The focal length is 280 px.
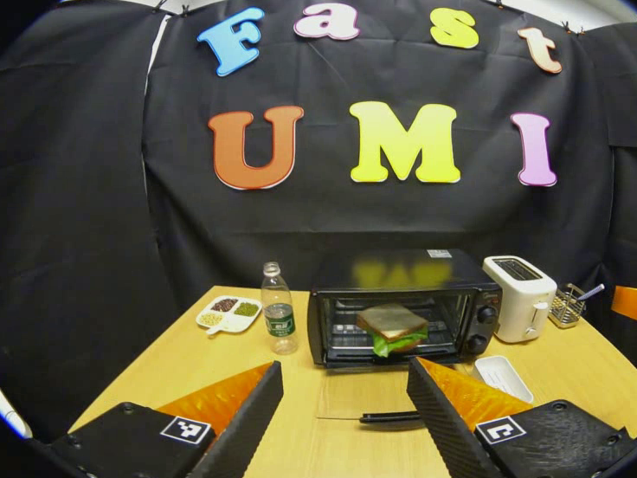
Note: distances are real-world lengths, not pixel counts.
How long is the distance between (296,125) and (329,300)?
1.945 feet

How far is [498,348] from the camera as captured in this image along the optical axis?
0.441 m

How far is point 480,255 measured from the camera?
77.2 cm

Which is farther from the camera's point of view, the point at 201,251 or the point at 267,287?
the point at 201,251

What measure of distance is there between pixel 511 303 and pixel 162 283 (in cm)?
103.0

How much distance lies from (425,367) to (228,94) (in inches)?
36.79

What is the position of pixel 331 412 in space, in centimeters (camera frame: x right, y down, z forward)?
(1.1, 31.2, 35.9)

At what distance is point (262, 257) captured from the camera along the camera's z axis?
2.841ft

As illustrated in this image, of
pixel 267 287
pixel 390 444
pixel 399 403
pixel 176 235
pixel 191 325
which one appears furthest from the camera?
pixel 176 235

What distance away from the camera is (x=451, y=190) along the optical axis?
30.11 inches

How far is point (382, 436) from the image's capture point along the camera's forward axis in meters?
0.297

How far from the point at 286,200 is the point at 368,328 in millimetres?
500

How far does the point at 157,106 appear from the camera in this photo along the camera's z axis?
74.4 cm

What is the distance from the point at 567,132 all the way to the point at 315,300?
1.032 m

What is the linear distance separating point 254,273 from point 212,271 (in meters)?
0.164

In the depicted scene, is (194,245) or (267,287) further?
(194,245)

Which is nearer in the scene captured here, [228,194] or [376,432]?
[376,432]

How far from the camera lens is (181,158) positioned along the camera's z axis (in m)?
0.797

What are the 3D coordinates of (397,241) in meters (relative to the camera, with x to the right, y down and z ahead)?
(0.237, 0.007, 0.806)

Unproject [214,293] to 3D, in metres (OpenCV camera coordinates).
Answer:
(-0.319, 0.181, 0.782)

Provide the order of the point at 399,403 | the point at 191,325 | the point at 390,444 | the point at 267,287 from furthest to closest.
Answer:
the point at 191,325
the point at 267,287
the point at 399,403
the point at 390,444

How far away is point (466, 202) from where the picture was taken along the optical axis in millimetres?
754

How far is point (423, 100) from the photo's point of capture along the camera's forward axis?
2.326ft
